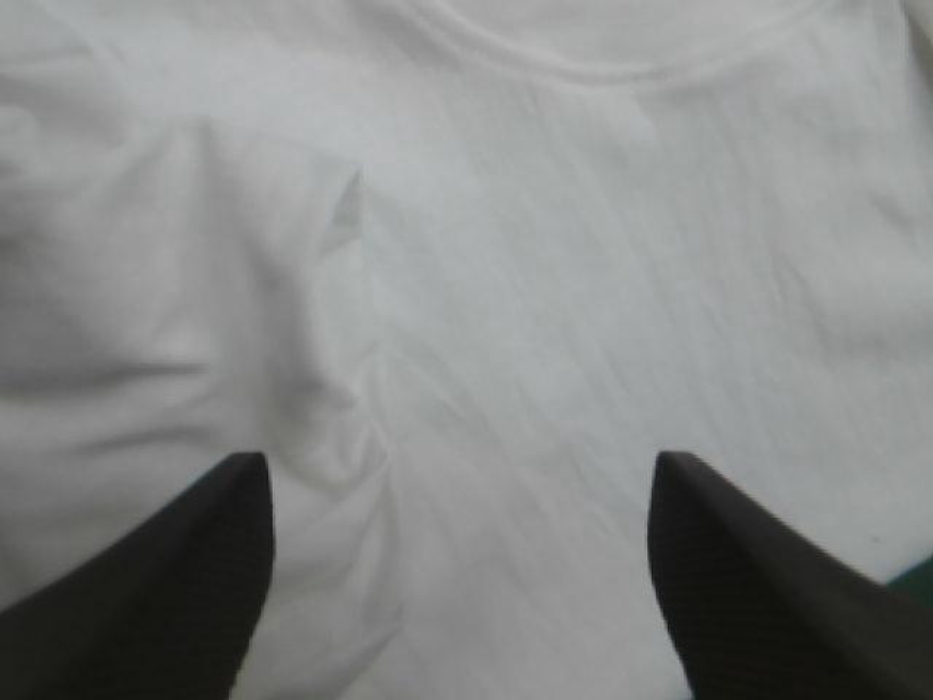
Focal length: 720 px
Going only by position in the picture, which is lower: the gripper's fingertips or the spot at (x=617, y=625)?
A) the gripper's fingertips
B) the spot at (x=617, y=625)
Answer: B
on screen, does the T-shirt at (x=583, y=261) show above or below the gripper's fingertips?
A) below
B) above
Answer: B
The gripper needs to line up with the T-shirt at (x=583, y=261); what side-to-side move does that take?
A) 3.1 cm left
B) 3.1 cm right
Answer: B
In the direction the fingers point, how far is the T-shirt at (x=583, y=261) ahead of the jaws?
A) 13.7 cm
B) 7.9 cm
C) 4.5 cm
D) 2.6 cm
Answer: B
